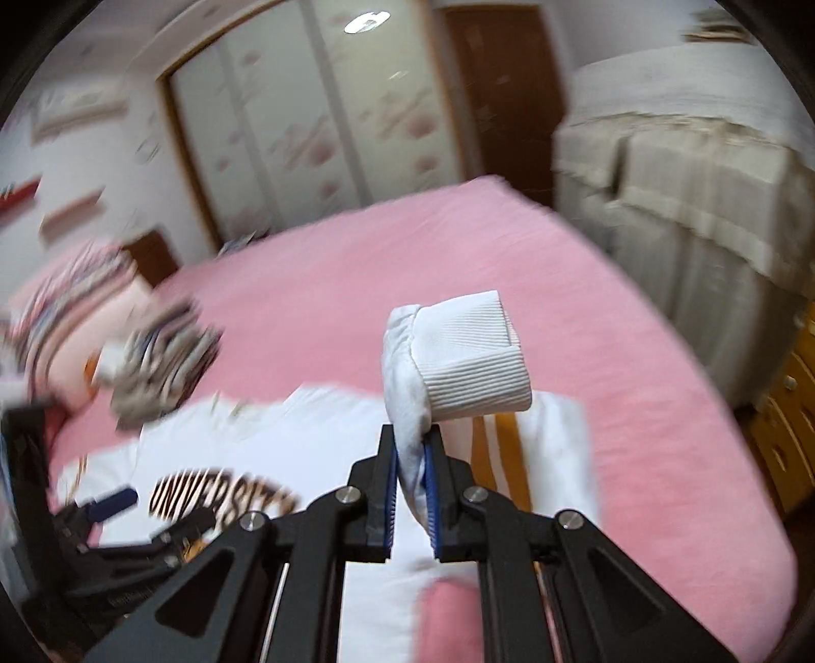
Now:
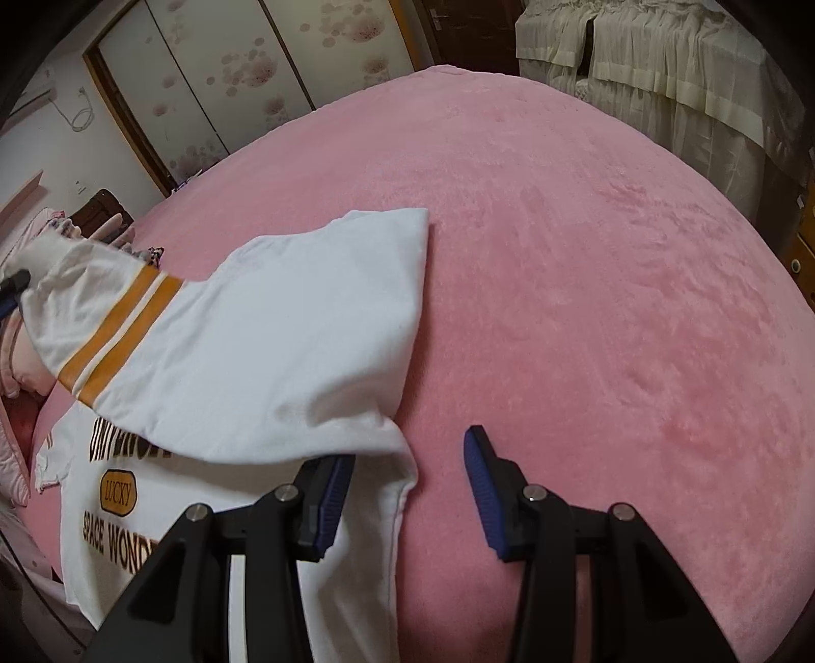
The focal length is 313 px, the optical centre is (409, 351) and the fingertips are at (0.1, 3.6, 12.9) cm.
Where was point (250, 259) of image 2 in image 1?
[320, 407]
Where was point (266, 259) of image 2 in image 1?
[339, 413]
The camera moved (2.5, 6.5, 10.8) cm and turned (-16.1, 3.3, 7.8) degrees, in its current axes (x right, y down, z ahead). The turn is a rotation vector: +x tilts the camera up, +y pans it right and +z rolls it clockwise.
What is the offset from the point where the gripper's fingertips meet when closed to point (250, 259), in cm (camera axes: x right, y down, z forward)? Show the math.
In image 1: (320, 407)
Lens distortion: too large to triangulate
Estimated depth ≈ 25.2 cm
Right of the camera ≈ -14.6 cm
Down from the camera ≈ -8.4 cm
Offset = (right, down, depth) - fingertips = (-14.6, -8.4, 25.2) - (0.1, 3.6, 12.9) = (-14.7, -12.0, 12.3) cm
Would closing now pinch that exact spot? no
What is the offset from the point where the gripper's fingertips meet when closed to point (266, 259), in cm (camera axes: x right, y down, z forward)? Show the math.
In image 1: (339, 413)
Lens distortion: too large to triangulate
Estimated depth ≈ 24.3 cm
Right of the camera ≈ -12.4 cm
Down from the camera ≈ -8.0 cm
Offset = (right, down, depth) - fingertips = (-12.4, -8.0, 24.3) - (0.1, 3.6, 12.9) = (-12.5, -11.6, 11.4) cm
Would closing now pinch that exact spot? no
